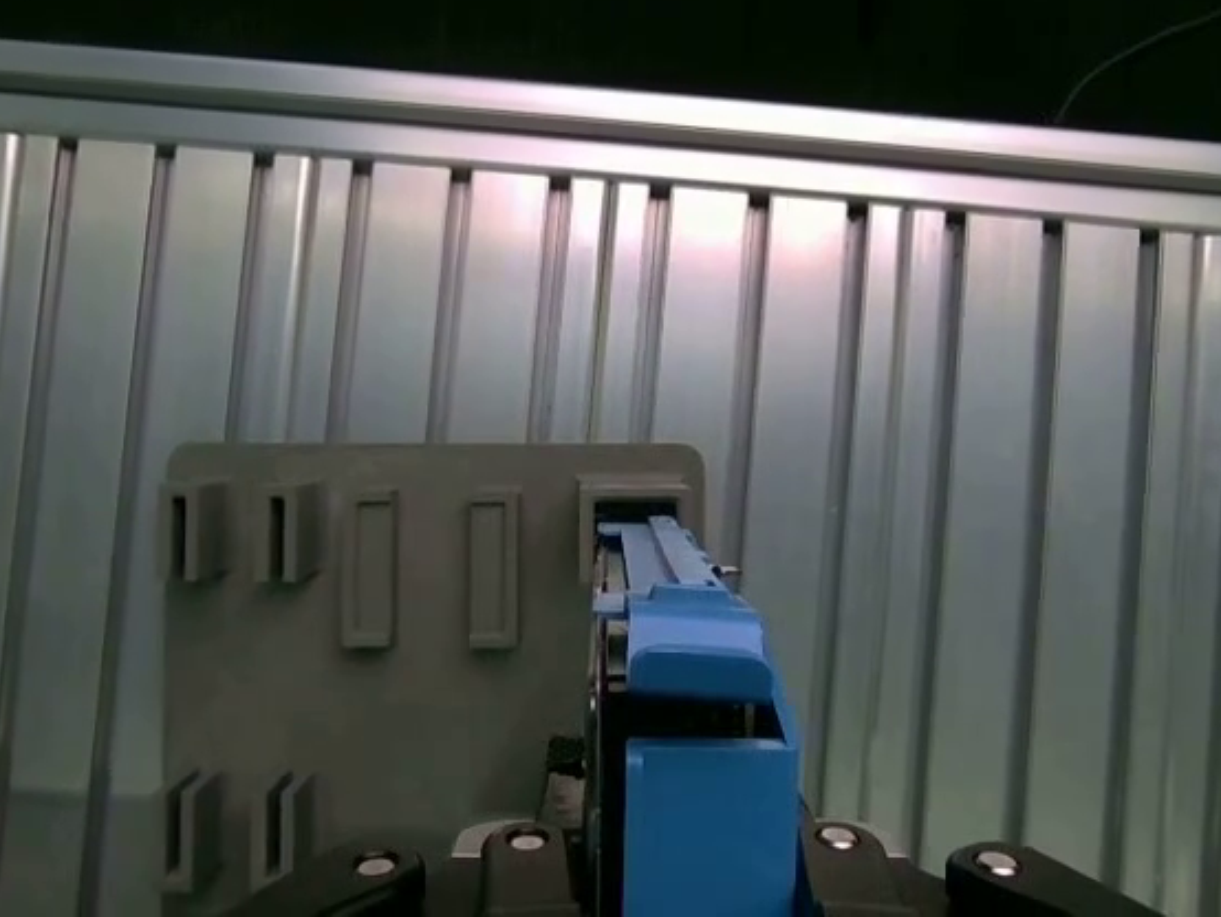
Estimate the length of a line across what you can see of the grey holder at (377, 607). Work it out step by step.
Real span: about 15.4 cm
Edges: (430, 446), (430, 851)
Span in the image = 851 - 446 = 405 px
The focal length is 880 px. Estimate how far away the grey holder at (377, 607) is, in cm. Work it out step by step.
Distance from the camera = focal length * real span / span in the image = 880 * 15.4 / 405 = 33.5 cm
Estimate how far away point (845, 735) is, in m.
0.341
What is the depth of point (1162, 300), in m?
0.348
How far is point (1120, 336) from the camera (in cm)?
34.8
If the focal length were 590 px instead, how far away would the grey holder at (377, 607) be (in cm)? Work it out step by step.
Distance from the camera = focal length * real span / span in the image = 590 * 15.4 / 405 = 22.4 cm
